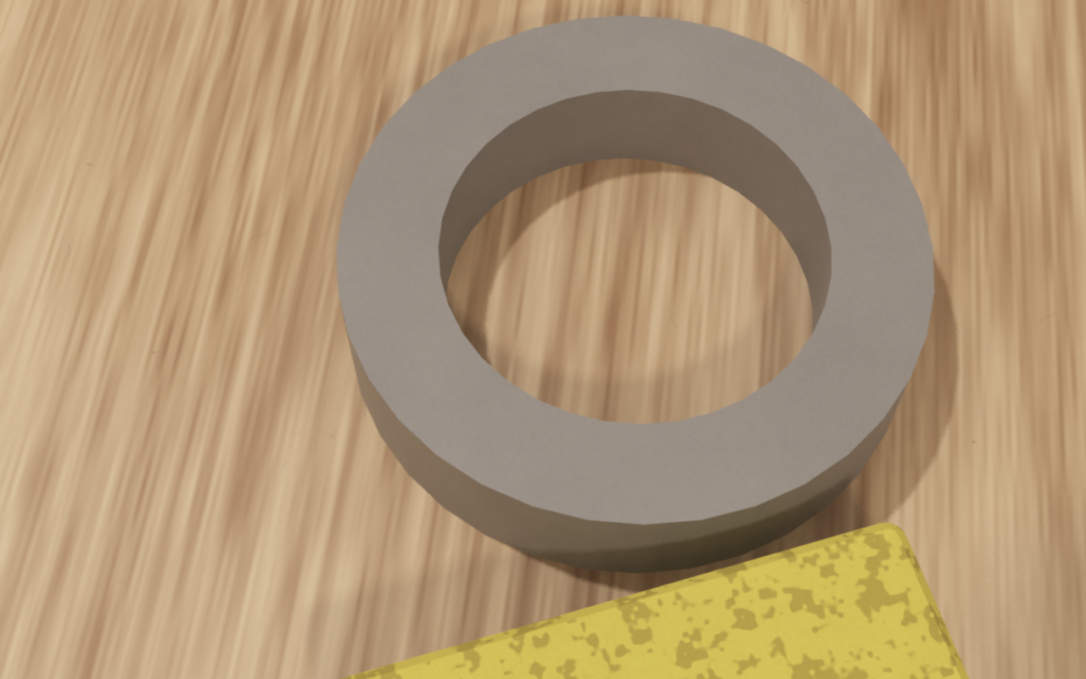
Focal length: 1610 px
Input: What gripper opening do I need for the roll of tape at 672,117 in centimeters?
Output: Around 11.4cm across.
